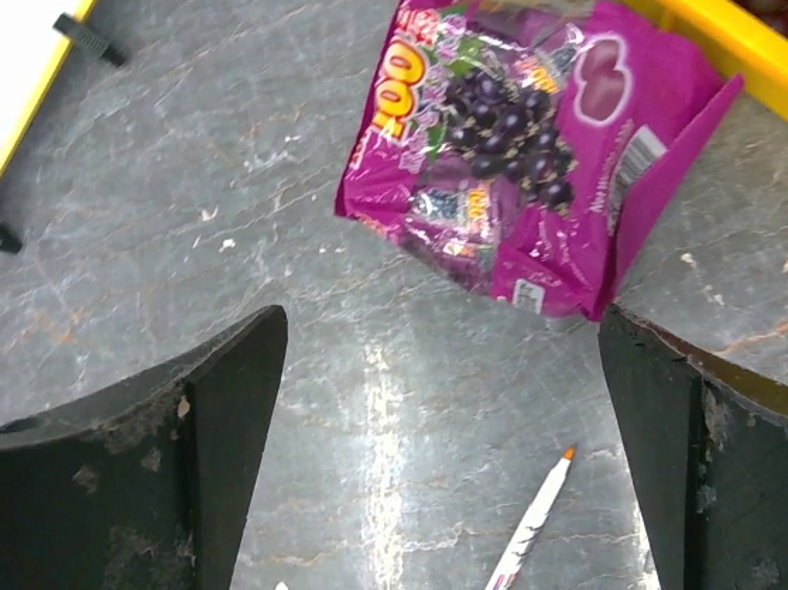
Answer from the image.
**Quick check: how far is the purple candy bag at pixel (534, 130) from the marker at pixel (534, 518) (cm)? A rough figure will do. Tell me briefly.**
It's about 19 cm.

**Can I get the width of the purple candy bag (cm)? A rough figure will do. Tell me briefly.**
Around 15 cm, I'd say.

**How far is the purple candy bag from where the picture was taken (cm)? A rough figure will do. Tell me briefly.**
It's 24 cm away.

